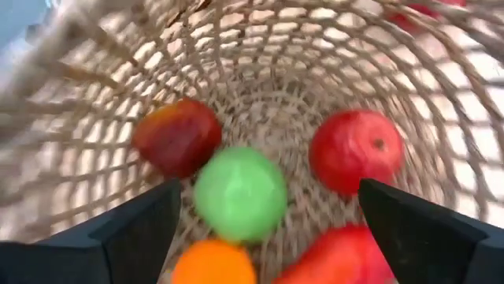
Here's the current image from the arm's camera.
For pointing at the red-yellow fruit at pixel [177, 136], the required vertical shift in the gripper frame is down.
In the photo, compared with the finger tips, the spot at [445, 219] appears lower.
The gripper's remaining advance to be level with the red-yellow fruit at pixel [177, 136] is 0.130m.
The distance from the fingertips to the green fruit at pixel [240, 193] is 0.095m.
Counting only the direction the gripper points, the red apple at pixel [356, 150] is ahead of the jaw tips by 0.098m.
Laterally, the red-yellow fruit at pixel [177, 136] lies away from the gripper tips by 0.078m left.
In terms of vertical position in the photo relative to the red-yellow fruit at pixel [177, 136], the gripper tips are further down.
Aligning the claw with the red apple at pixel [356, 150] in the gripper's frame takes 0.077m right and 0.023m down.
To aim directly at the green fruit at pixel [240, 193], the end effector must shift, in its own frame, down.
